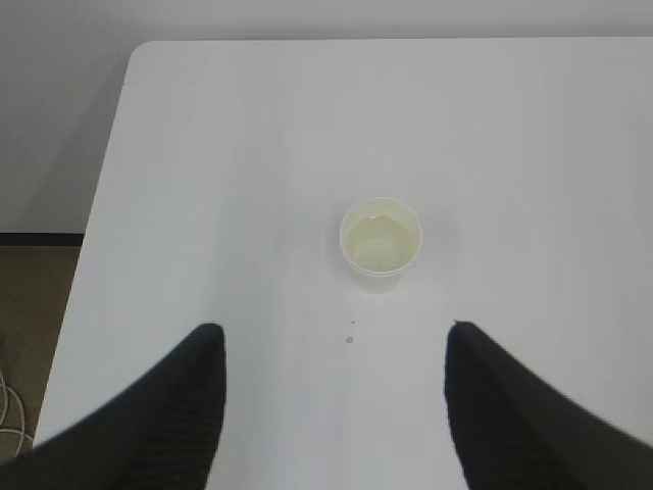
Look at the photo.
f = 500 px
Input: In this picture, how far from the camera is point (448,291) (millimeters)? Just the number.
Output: 502
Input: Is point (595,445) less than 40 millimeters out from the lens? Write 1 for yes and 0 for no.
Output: 0
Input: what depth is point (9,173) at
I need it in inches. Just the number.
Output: 42.2
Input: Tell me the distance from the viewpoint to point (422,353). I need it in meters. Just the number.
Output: 0.476
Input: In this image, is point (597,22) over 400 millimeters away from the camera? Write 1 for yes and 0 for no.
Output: 1
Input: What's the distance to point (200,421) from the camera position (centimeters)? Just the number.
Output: 10.0
